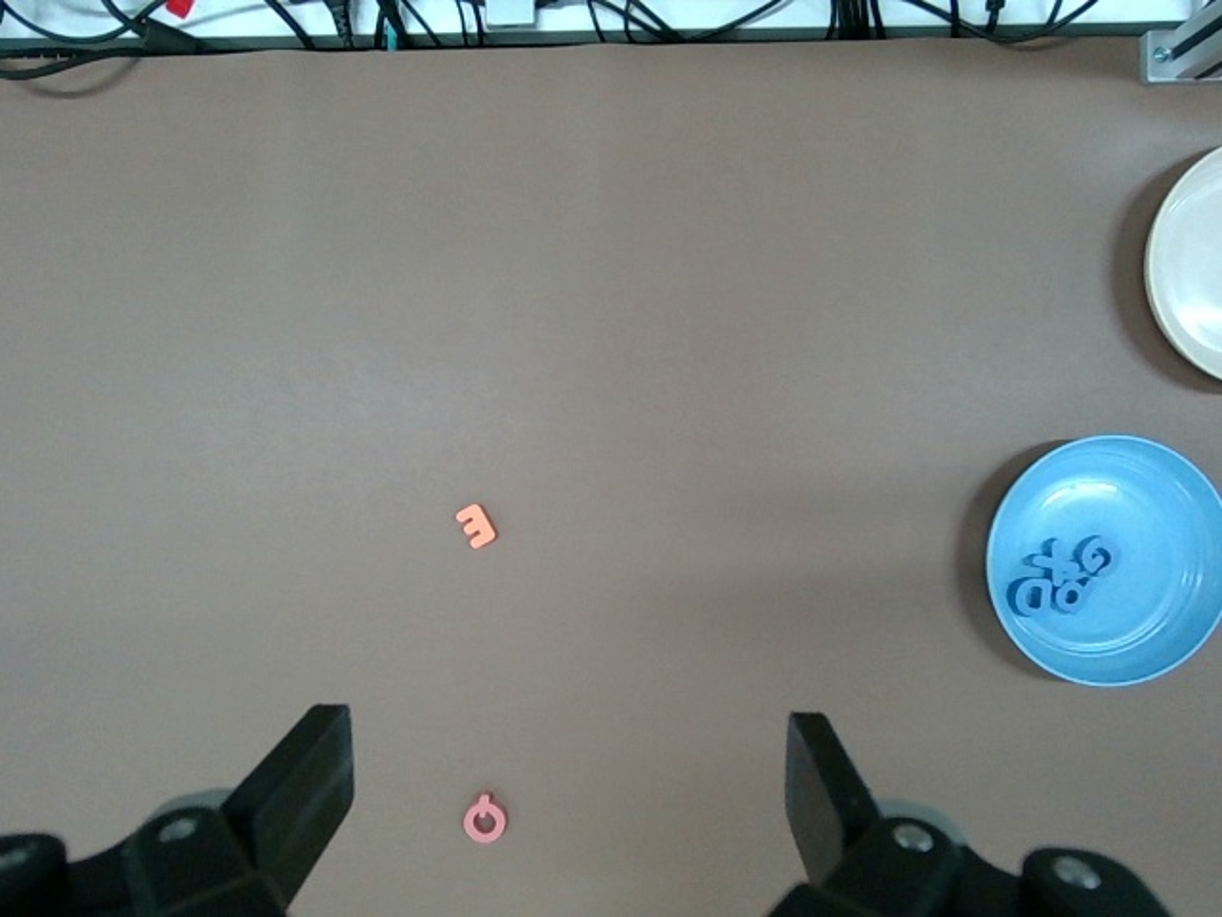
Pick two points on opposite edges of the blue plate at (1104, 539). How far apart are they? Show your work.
Actual span: about 19.9 cm
Edges: (1104, 436), (1104, 684)
Span in pixels = 684 - 436 = 248 px
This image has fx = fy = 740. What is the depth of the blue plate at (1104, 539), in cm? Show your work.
Distance from the camera = focal length * actual span / span in pixels = 740 * 19.9 / 248 = 59.4 cm
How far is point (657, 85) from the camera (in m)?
0.592
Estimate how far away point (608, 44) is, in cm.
59.1
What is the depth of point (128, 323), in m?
0.585
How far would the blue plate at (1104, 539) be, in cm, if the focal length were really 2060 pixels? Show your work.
Distance from the camera = focal length * actual span / span in pixels = 2060 * 19.9 / 248 = 165.3 cm
